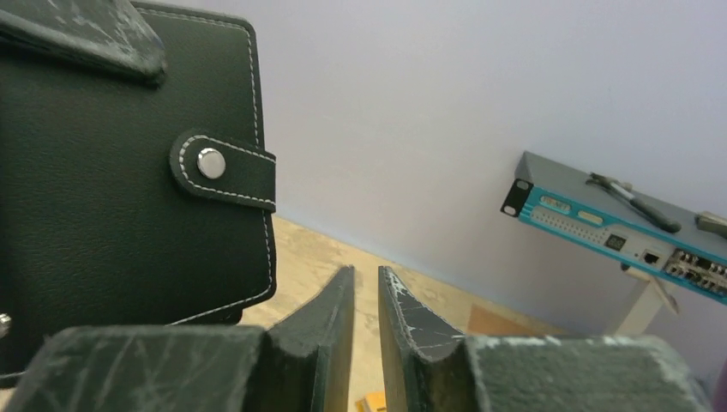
* **distance between point x=661, y=51 and point x=434, y=256 (cm):** 50.3
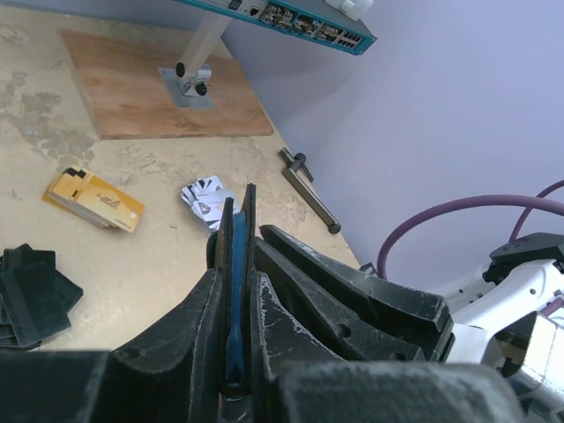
* **distance between point x=415, y=175 and point x=112, y=298 (cm):** 64.5
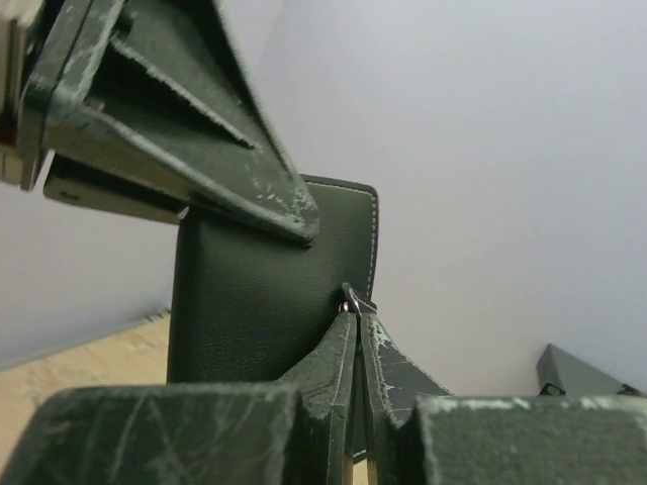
* **distance between point x=277, y=460 and point x=406, y=62 (cm):** 77.2
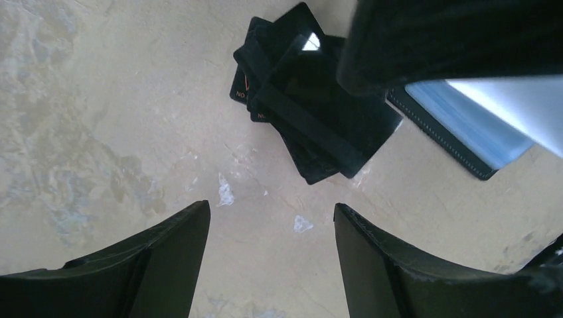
* **distance between point x=112, y=25 and point x=323, y=112 (cm):** 16.7
